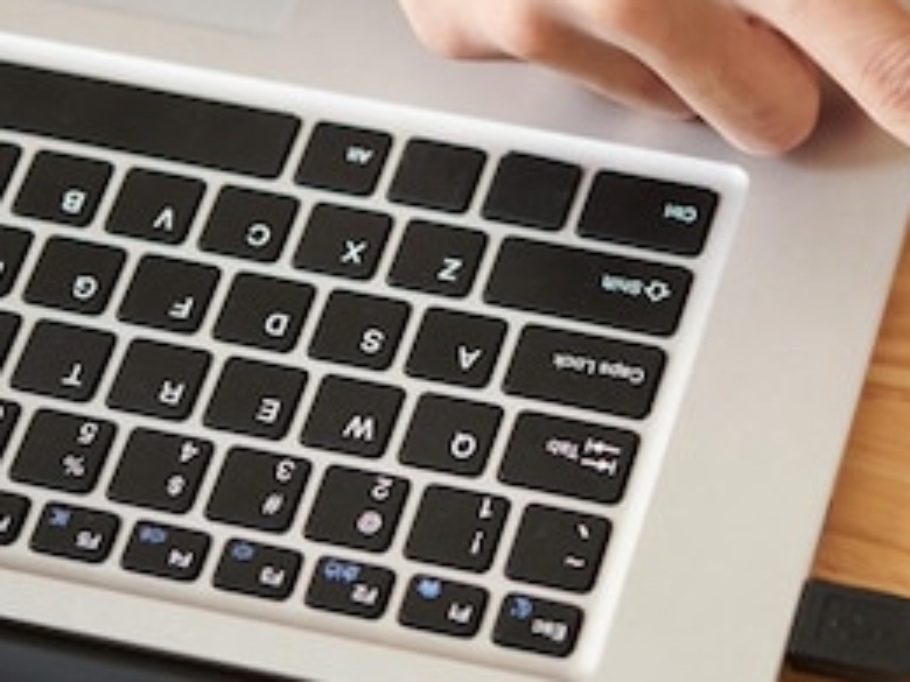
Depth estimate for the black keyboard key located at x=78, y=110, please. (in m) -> Roughly 0.701m.
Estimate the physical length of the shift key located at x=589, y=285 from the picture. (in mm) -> Maybe 40mm.
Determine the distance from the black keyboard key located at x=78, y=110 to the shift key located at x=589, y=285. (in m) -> About 0.123m apart.
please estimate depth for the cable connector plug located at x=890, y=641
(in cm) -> Maybe 64.5cm.
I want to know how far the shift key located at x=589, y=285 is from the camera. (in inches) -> Close to 26.5in.
